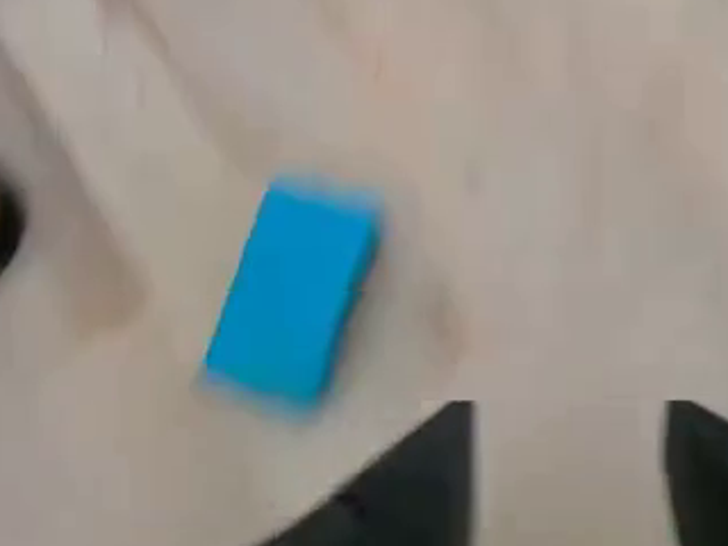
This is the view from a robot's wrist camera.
the light blue block at pixel column 294, row 290 camera distance = 0.222 metres
estimated depth of pixel column 119, row 210 = 0.262 metres
pixel column 7, row 499 camera depth = 0.249 metres
the light blue block at pixel column 294, row 290 ↔ pixel column 7, row 499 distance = 0.115 metres
shallower of pixel column 110, row 331 and pixel column 681, row 451 = pixel column 681, row 451
line length pixel column 574, row 60 to pixel column 119, row 210 = 0.158 metres
